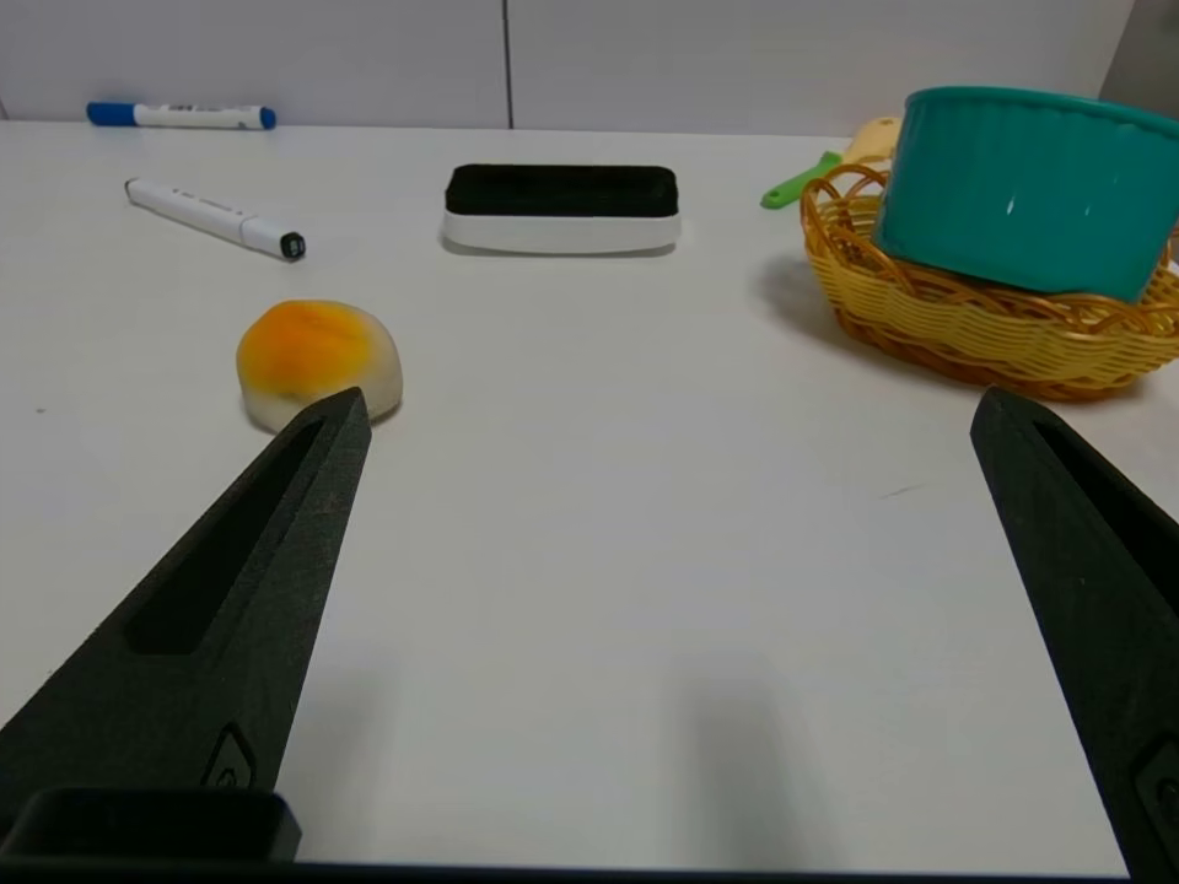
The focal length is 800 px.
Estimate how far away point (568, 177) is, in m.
0.452
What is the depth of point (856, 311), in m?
0.362
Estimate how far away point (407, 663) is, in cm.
23.3
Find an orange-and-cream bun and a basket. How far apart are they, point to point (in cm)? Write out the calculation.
Orange-and-cream bun: at (317, 348), depth: about 29.2 cm
Basket: at (1060, 348), depth: about 31.9 cm
Gap across the image: about 28.9 cm
Depth gap = 31.9 - 29.2 = 2.7 cm
Distance = sqrt(gap across the image^2 + depth gap^2) = sqrt(28.9^2 + 2.7^2) = 29.0 cm
